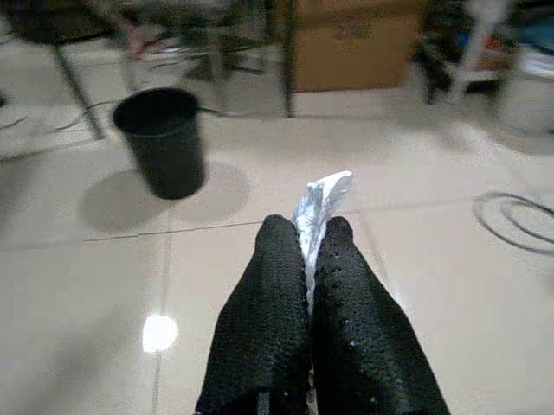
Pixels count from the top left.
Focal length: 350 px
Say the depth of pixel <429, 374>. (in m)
0.057 m
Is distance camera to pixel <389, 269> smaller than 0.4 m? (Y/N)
N
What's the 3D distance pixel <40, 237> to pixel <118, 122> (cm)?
38.7 cm
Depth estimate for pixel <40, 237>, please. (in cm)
97.1 cm
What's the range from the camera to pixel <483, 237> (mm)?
930 mm
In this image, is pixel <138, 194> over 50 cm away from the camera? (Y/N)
Y
